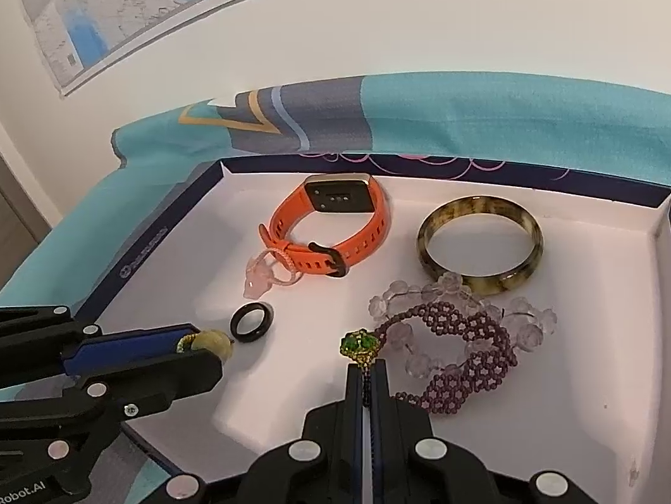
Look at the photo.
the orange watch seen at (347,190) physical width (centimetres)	6.3
